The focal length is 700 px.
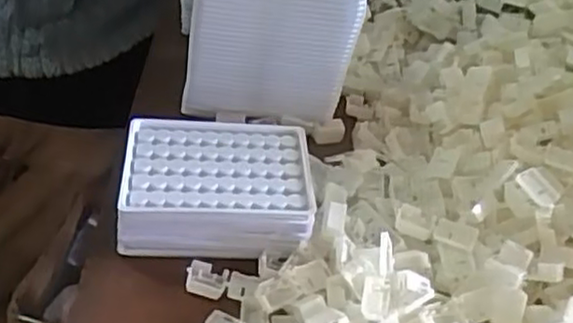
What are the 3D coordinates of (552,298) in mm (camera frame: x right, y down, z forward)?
(176, 90, 479)

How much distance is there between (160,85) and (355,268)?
284mm

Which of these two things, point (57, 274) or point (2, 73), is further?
point (57, 274)

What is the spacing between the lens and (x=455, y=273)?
47.7 centimetres

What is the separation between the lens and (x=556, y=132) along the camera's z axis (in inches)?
21.10

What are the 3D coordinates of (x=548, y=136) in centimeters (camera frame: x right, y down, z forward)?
(19.7, -1.9, 53.6)

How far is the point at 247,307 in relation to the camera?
0.475 meters

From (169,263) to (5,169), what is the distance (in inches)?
28.74

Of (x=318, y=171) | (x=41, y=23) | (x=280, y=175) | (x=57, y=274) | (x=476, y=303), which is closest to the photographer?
(x=476, y=303)

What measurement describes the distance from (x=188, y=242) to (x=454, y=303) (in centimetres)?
17.9

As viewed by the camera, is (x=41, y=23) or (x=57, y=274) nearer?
(x=41, y=23)

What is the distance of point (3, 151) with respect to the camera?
1.093m

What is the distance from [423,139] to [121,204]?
24.8 centimetres

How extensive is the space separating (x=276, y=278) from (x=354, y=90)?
0.243m

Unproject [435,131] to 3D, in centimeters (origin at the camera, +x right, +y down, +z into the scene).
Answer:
(12.0, -2.5, 57.1)

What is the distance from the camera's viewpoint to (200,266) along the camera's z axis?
19.05 inches

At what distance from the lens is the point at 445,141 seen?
1.837 ft

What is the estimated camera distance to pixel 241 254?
0.496 metres

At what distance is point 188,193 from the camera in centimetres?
47.8

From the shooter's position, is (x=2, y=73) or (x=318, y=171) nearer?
(x=318, y=171)

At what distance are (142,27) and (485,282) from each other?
55.9 cm

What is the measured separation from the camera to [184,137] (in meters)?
0.516

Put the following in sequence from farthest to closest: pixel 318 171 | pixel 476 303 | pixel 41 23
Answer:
pixel 41 23
pixel 318 171
pixel 476 303
